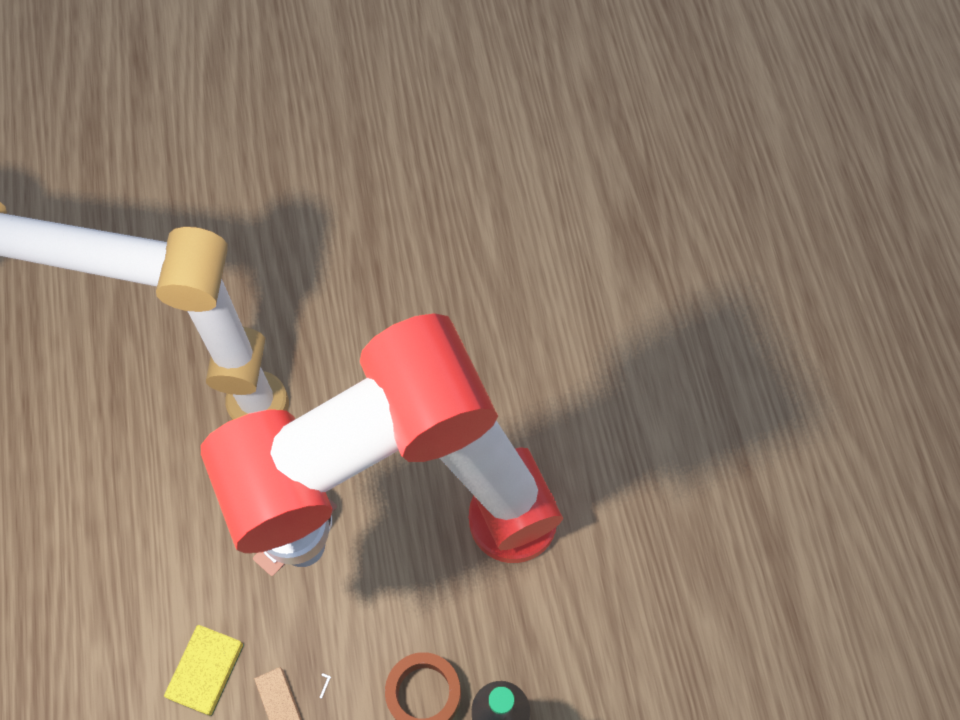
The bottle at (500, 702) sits 1.35 m from the camera.
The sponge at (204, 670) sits 1.63 m from the camera.
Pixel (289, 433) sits 1.14 m from the camera.
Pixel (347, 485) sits 1.77 m from the camera.
